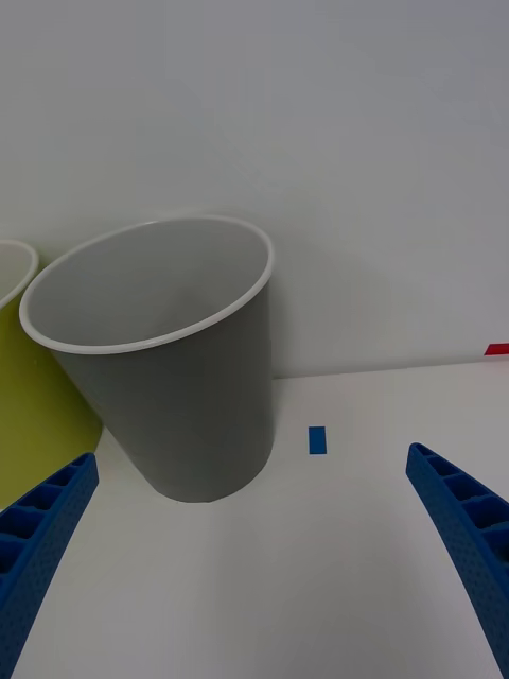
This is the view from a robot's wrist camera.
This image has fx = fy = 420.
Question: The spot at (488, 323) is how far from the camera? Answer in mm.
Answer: ~494 mm

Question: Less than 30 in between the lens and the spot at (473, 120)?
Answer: yep

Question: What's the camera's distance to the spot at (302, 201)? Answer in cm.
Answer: ~40.6 cm

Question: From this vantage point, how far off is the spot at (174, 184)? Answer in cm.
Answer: ~39.9 cm

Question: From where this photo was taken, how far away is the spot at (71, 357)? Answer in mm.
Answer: ~278 mm

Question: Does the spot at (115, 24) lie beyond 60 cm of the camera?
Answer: nope

